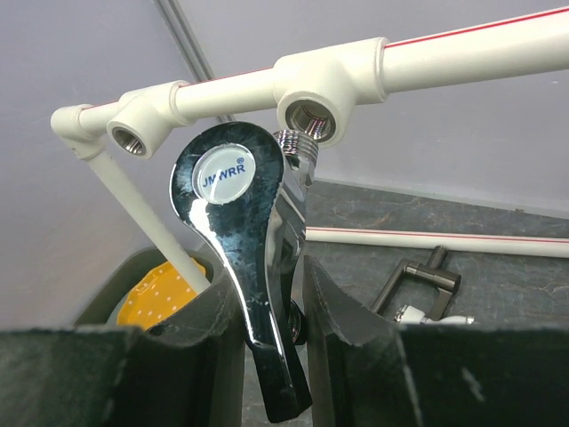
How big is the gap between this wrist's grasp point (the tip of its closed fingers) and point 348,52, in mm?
117

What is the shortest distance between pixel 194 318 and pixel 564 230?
1.924 ft

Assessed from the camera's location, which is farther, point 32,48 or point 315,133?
point 32,48

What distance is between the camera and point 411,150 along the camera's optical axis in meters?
0.604

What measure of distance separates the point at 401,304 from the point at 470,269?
0.112 m

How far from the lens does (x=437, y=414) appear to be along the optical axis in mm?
31

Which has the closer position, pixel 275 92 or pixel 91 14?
pixel 275 92

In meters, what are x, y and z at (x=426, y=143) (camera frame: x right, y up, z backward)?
(0.240, 0.118, -0.578)

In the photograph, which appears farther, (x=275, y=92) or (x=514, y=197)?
(x=514, y=197)

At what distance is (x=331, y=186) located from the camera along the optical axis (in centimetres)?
73.7

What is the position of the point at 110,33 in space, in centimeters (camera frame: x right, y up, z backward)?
(-30.2, 31.7, -60.2)

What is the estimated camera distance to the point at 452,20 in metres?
0.434

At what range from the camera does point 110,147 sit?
0.639 meters

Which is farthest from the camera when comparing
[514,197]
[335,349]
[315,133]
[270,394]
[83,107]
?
[514,197]

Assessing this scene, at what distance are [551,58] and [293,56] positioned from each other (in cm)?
12.4

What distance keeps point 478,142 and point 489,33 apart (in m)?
0.430

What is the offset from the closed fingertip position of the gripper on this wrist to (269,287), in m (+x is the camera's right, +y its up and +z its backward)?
(-0.001, 0.002, 0.063)

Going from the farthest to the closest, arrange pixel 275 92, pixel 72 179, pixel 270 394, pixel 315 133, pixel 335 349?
pixel 72 179 → pixel 275 92 → pixel 315 133 → pixel 270 394 → pixel 335 349

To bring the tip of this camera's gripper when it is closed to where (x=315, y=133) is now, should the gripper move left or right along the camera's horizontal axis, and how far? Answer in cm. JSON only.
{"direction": "right", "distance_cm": 1.9}

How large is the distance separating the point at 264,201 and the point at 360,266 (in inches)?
20.16

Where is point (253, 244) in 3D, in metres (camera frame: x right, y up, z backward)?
(-0.007, -0.007, -0.082)

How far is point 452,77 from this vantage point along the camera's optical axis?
0.162 m

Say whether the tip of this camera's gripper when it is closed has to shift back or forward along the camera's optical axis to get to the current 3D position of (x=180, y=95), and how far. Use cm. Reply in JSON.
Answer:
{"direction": "forward", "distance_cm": 9.7}

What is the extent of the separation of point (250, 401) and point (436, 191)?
0.460 metres

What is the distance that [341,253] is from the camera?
1.969ft

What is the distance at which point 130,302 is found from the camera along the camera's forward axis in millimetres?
653

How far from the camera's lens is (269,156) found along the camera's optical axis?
0.268 feet
